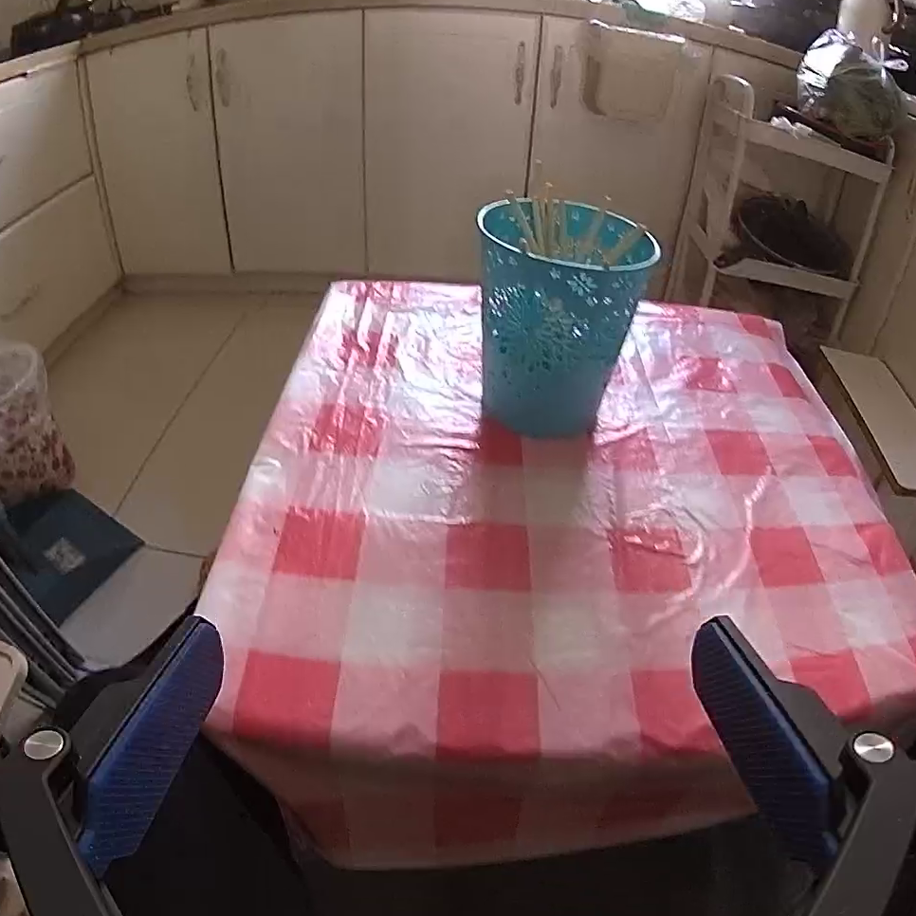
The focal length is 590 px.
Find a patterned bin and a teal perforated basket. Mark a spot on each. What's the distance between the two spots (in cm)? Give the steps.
Patterned bin: at (4, 430), depth: about 77.4 cm
Teal perforated basket: at (558, 326), depth: about 38.8 cm
Offset across the image: about 83.3 cm
Depth offset = 77.4 - 38.8 = 38.6 cm
Distance = sqrt(offset across the image^2 + depth offset^2) = sqrt(83.3^2 + 38.6^2) = 91.8 cm
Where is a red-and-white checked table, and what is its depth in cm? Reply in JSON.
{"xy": [554, 592], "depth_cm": 36.0}
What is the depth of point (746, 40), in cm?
90.0
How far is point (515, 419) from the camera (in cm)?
46.5
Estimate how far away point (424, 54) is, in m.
1.027
